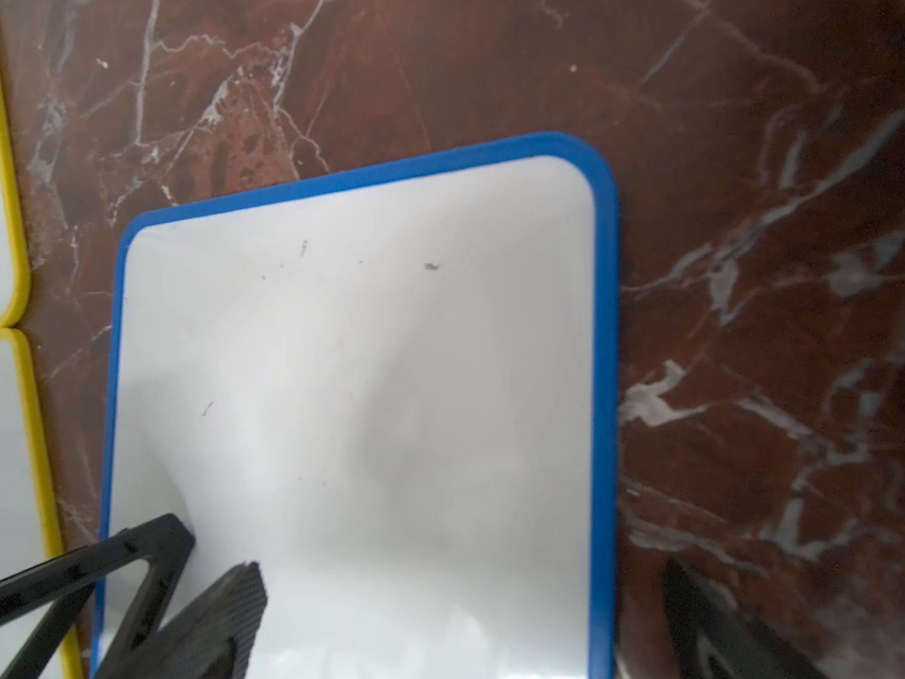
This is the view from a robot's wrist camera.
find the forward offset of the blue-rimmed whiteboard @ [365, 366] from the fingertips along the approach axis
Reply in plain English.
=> 54 millimeters from the fingertips.
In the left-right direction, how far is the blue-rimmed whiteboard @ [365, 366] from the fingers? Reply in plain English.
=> 32 millimeters to the left, more or less.
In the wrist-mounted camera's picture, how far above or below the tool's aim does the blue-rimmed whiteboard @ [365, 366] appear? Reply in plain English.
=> The blue-rimmed whiteboard @ [365, 366] is 23 millimeters up.
